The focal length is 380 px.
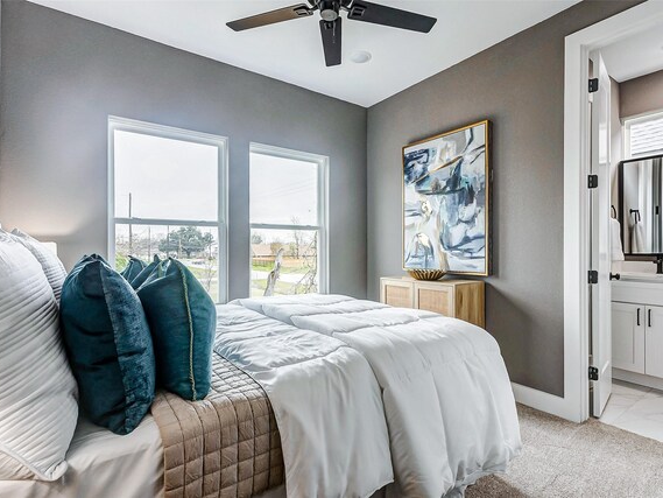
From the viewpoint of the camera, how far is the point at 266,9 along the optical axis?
262 centimetres

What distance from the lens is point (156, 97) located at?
304 cm

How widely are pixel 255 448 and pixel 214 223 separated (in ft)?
8.22

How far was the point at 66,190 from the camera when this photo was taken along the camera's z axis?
271 cm

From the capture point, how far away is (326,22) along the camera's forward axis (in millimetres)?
2204

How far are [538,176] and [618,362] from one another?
5.89 ft

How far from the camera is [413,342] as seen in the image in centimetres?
158

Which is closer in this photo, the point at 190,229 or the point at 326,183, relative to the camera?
the point at 190,229

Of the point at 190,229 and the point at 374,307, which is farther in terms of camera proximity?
the point at 190,229

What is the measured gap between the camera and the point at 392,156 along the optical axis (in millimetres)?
4036

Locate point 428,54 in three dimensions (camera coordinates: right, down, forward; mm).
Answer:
(817, -1638, 3144)

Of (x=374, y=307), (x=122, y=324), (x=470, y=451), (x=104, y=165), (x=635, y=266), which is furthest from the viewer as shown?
(x=635, y=266)

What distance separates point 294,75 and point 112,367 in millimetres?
3206

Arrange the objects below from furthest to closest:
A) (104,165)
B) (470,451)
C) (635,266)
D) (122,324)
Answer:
(635,266) > (104,165) > (470,451) > (122,324)

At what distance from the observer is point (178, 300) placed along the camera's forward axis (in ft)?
3.97

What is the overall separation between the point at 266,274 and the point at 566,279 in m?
2.54

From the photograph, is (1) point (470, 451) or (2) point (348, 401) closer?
(2) point (348, 401)

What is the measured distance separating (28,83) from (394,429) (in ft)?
10.1

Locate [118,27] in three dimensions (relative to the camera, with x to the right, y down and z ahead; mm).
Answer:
(-1577, -1642, 2861)

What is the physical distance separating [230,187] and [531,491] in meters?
3.00

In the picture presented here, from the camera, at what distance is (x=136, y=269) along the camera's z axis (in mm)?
1757

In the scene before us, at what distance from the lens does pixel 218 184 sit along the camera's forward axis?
3.40m

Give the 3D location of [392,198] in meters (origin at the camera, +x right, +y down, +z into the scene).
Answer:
(0.65, -0.54, 4.03)
